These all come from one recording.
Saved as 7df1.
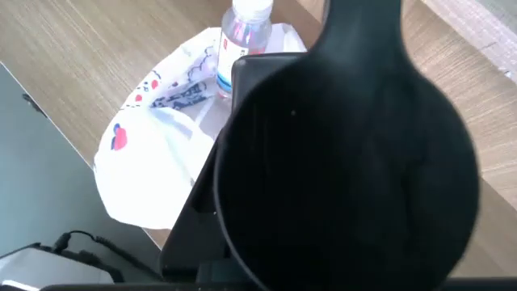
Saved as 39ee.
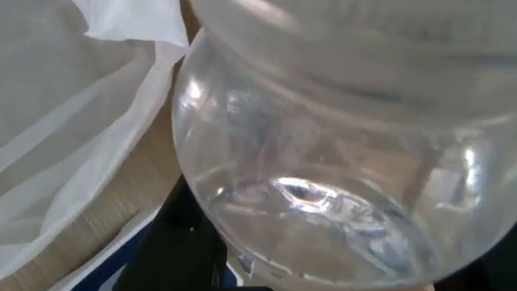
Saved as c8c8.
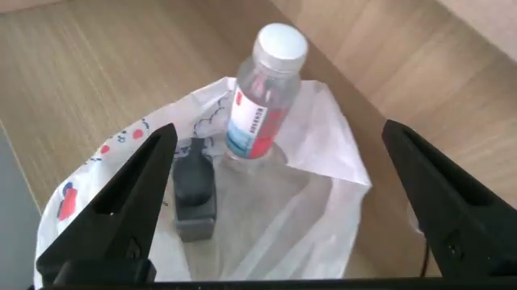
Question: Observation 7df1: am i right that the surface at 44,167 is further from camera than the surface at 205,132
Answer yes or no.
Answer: yes

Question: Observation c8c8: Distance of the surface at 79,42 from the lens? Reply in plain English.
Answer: It's roughly 37.7 centimeters from the lens.

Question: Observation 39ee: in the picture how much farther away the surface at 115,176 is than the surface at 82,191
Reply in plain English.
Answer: The gap is 5.8 centimeters.

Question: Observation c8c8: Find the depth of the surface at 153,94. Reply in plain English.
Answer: The camera is 36.1 centimeters from the surface at 153,94.

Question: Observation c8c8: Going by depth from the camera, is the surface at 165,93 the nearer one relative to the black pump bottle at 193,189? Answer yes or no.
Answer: no

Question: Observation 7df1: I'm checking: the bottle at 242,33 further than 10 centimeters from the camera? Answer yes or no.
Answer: yes

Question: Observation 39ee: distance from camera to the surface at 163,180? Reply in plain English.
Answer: 32.7 centimeters or so.

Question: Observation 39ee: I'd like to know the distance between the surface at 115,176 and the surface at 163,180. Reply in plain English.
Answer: I get 4.1 centimeters.

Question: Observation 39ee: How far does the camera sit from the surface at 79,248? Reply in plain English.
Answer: 27.8 centimeters from the camera.

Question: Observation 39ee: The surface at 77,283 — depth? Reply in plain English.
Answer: The depth is 22.8 centimeters.

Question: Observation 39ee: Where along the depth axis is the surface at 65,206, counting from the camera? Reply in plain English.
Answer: Its depth is about 23.4 centimeters.

